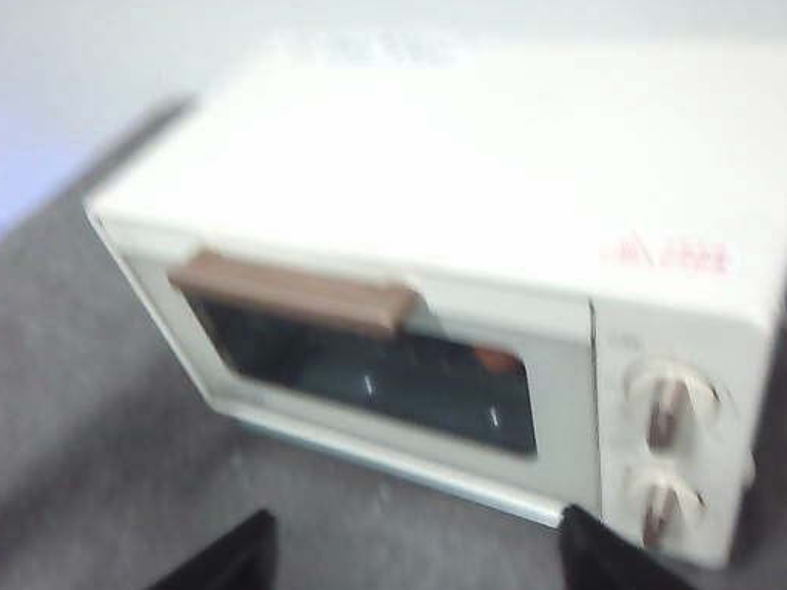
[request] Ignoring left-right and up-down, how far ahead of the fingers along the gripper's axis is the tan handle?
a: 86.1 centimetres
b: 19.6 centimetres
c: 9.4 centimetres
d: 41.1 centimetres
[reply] b
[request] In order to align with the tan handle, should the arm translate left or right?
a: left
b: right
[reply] a
